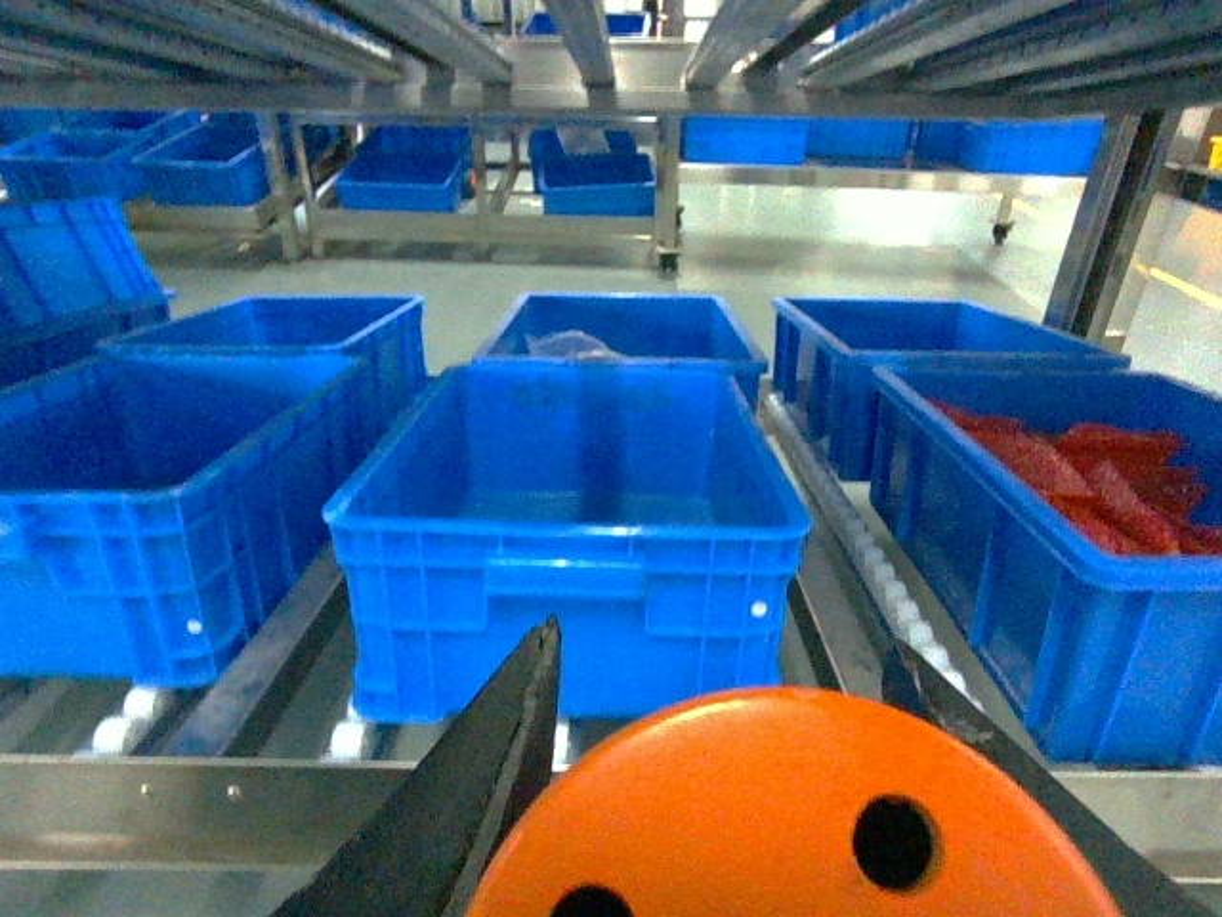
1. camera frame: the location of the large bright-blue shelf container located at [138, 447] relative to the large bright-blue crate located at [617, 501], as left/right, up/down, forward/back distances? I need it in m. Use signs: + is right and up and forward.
(-0.585, +0.064, +0.024)
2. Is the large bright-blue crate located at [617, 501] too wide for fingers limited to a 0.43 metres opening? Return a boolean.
False
